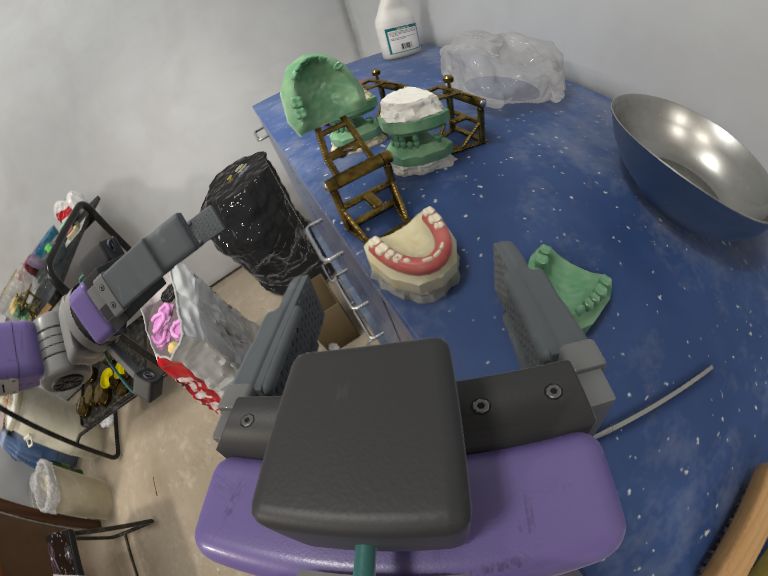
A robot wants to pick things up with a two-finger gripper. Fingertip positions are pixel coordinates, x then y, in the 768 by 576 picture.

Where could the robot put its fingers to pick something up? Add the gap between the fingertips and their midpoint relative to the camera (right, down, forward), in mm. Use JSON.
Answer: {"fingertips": [[357, 276], [471, 252]], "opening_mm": 88, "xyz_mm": [23, -18, 226]}

